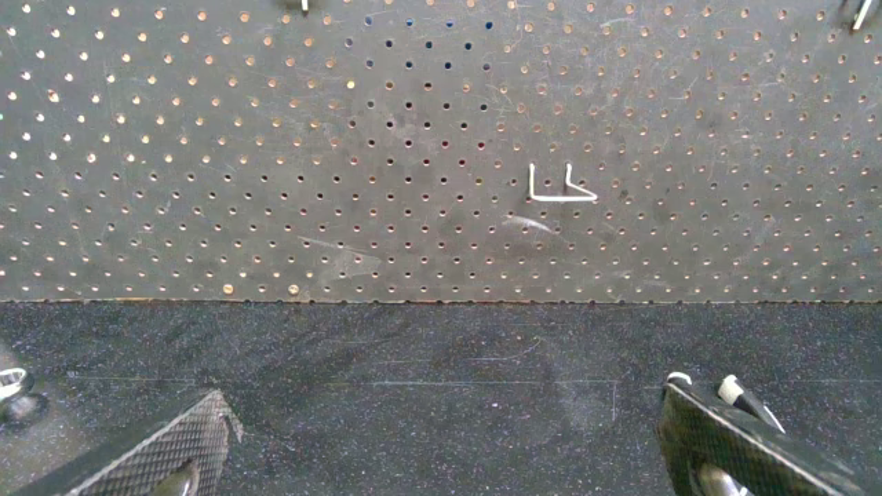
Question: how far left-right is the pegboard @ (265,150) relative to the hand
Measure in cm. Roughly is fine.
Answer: Just about 13 cm left.

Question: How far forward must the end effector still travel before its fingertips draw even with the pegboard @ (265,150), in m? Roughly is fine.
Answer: The pegboard @ (265,150): 0.23 m.

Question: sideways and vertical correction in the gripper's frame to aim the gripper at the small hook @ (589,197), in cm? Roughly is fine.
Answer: It's 10 cm right and 4 cm down in the gripper's frame.

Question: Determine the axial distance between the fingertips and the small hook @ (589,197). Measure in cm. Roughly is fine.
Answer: 25 cm more.

